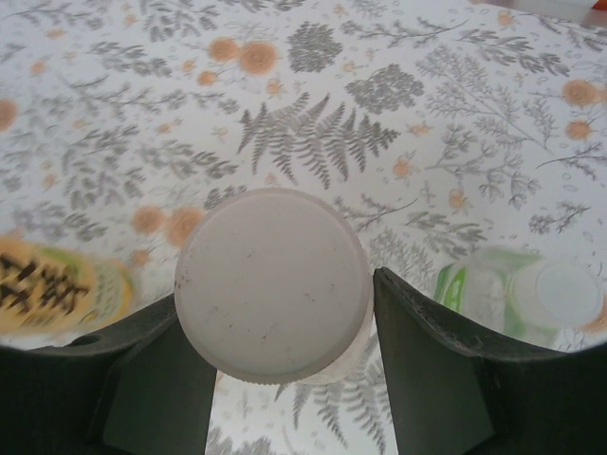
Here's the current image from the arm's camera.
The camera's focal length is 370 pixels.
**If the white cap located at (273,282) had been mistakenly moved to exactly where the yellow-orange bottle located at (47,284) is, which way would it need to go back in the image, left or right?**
Right

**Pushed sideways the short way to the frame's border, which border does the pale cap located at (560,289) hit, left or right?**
Right

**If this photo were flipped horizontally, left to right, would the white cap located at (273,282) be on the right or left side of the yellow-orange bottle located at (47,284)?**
Left

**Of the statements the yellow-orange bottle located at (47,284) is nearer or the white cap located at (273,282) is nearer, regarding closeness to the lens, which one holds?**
The white cap is nearer

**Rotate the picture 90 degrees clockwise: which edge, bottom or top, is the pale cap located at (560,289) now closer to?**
Bottom

